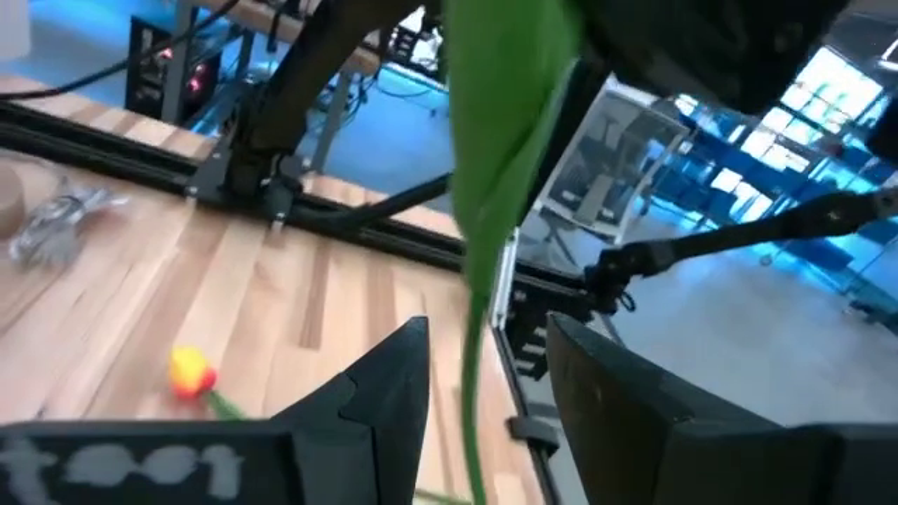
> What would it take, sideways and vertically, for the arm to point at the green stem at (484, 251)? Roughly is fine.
The alignment correction needed for the green stem at (484, 251) in the tool frame is 3 millimeters left and 24 millimeters up.
